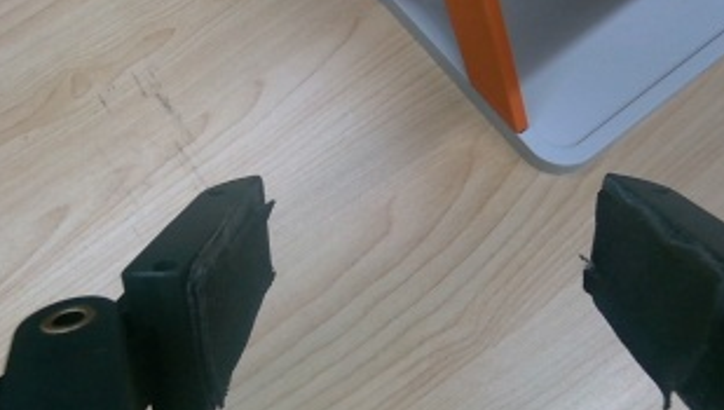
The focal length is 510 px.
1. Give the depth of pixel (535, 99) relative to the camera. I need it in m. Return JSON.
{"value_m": 0.258}
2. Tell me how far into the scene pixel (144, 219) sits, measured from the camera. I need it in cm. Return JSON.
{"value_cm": 26.2}
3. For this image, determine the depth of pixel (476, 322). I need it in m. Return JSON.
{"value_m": 0.233}
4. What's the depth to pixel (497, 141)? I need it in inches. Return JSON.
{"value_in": 10.2}
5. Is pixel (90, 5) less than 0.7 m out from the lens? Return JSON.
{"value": true}
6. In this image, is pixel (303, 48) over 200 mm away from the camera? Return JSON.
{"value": true}
